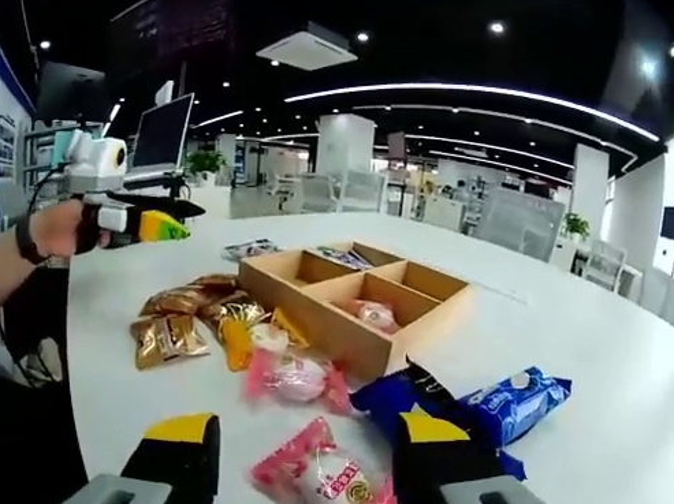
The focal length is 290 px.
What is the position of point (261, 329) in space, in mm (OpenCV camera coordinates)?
(-62, 64, 227)

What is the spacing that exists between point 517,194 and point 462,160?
4905 mm

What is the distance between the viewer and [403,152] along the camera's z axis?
3.297 metres

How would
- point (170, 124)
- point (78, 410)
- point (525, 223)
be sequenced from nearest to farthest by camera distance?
point (78, 410) < point (170, 124) < point (525, 223)

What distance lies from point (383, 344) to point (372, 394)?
0.039 metres

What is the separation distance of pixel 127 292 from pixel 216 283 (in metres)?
0.128

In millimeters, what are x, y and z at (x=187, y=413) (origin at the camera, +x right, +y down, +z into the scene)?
(-95, 103, 146)

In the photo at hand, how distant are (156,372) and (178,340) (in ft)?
0.112

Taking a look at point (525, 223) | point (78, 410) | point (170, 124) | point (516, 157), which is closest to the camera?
point (78, 410)

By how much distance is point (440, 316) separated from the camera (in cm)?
25.6

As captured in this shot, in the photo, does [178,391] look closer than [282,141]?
Yes

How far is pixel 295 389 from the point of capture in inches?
6.76

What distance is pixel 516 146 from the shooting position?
4.998m

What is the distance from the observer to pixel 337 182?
10.431 ft

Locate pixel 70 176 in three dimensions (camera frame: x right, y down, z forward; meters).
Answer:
(-0.285, -0.097, 0.206)

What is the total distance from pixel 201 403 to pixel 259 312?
11.7cm

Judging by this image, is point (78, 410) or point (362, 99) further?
point (362, 99)

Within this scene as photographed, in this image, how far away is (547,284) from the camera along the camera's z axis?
0.554m

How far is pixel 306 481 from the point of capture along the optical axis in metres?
0.100

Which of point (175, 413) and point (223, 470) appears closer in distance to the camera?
point (223, 470)

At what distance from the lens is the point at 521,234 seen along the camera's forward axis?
113.8 centimetres

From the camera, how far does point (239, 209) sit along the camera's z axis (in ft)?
15.722

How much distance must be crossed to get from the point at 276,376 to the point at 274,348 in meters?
0.036
